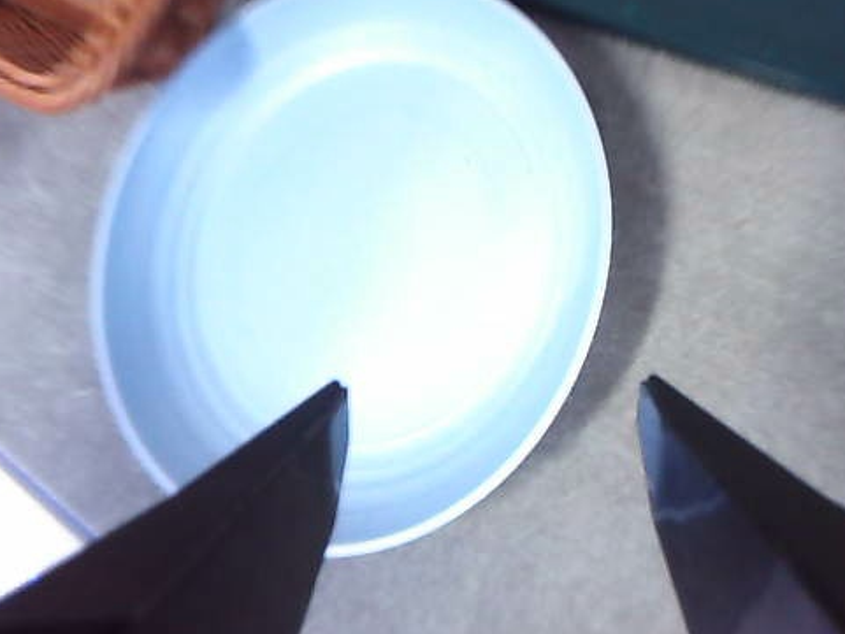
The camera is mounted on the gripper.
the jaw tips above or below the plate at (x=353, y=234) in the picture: below
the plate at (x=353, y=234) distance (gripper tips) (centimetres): 17.8
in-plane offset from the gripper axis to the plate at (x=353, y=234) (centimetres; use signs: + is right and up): (-5.2, -4.1)
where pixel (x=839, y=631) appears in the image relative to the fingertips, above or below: below
